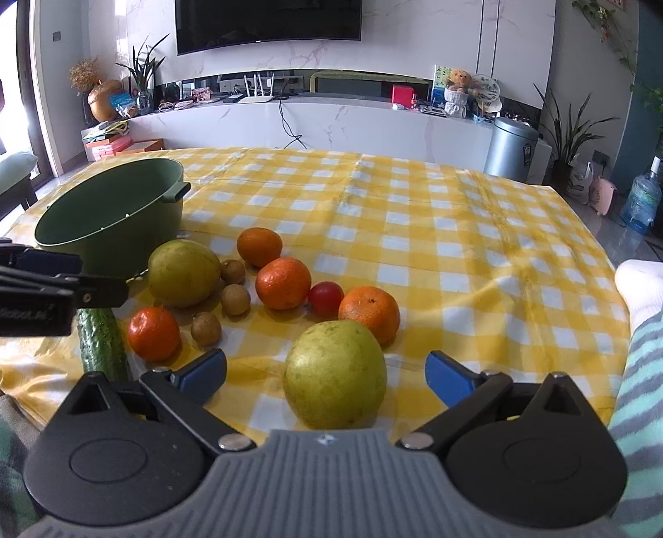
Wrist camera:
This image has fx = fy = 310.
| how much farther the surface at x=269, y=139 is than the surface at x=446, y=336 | 143.6 centimetres |
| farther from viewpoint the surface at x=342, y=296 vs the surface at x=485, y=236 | the surface at x=485, y=236 |
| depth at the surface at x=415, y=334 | 23.9 centimetres |
